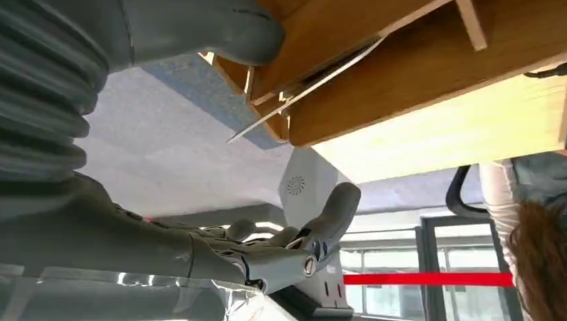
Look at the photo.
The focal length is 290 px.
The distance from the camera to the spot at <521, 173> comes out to 2.2 feet.
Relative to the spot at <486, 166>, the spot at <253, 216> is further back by 8.8 feet.
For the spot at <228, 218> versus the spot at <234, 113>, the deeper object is the spot at <228, 218>.
